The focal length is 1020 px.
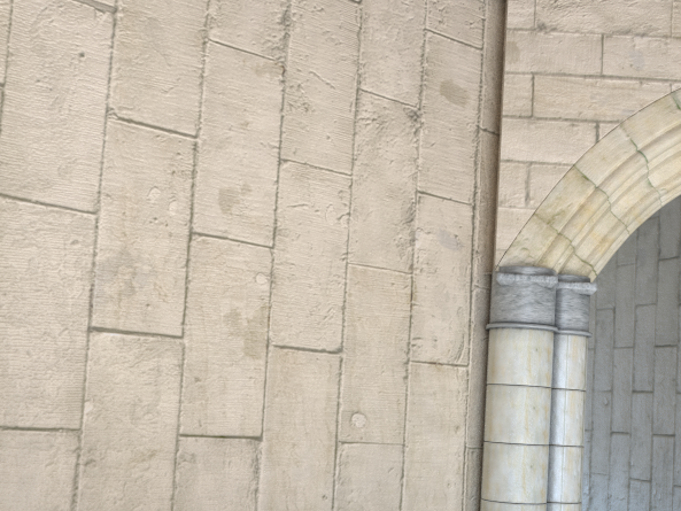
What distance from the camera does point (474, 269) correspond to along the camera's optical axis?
13.9 ft

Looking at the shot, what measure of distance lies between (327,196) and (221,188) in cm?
45

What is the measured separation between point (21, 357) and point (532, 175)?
2.15m

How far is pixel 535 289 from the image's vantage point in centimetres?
404

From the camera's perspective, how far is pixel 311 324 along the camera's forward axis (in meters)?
3.72

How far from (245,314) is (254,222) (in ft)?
1.07

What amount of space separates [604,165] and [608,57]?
0.46 m

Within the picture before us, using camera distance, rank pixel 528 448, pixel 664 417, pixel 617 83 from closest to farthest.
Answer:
pixel 528 448 < pixel 617 83 < pixel 664 417

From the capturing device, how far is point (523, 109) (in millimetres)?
4211

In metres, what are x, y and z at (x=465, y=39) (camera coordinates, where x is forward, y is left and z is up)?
(4.32, -0.53, 0.90)

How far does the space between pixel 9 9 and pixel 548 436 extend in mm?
2487

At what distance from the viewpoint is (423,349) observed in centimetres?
403

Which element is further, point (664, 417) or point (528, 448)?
point (664, 417)

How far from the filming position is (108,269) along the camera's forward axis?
3271mm

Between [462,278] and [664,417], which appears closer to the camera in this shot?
[462,278]

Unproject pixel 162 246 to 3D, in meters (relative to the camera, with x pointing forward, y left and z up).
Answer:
(3.39, 0.58, 0.03)

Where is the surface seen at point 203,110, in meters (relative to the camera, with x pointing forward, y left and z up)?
(3.53, 0.46, 0.49)

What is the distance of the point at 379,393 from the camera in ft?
12.7

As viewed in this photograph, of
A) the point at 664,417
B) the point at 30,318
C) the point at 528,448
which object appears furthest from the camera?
the point at 664,417

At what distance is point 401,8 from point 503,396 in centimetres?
160

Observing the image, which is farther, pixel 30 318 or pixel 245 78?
pixel 245 78

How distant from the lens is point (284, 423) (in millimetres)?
3611

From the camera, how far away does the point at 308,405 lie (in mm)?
3681
